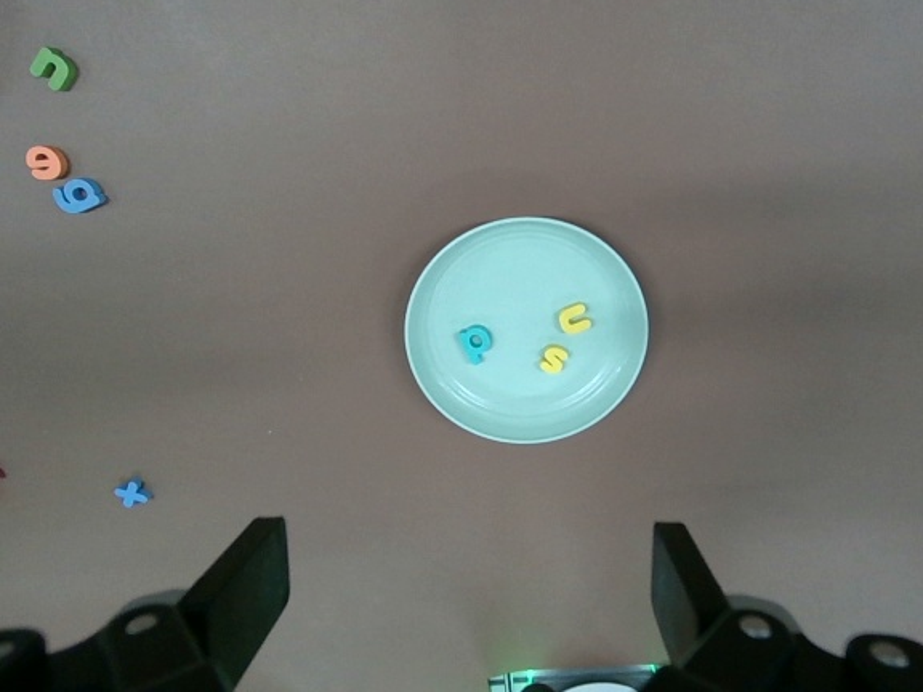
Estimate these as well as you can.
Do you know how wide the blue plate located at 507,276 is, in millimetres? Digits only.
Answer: 196
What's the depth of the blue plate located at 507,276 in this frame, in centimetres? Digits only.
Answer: 50.7
